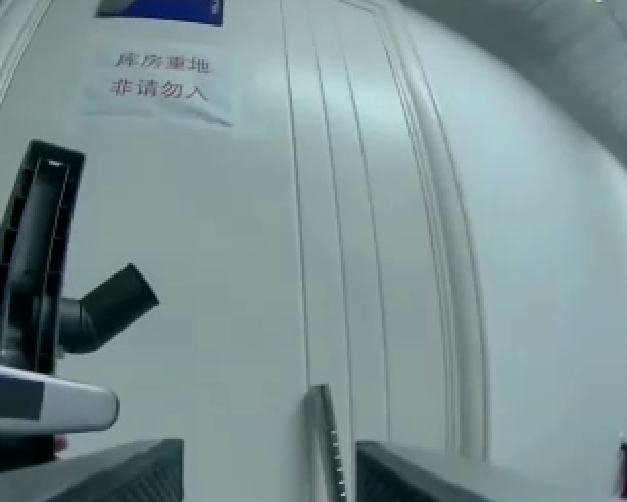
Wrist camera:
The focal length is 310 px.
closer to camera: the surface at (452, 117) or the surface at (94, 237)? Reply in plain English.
The surface at (94, 237) is nearer.
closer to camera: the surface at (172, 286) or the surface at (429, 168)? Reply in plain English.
The surface at (172, 286) is nearer.
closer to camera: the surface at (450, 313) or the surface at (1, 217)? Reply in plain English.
The surface at (1, 217) is nearer.
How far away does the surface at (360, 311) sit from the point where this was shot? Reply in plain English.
It's 54.2 centimeters away.
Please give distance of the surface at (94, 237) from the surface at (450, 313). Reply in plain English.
Roughly 67.8 centimeters in a straight line.
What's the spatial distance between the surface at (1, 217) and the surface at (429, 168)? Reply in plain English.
I get 85.7 centimeters.
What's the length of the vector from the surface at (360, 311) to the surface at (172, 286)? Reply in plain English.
It comes to 32.1 centimeters.
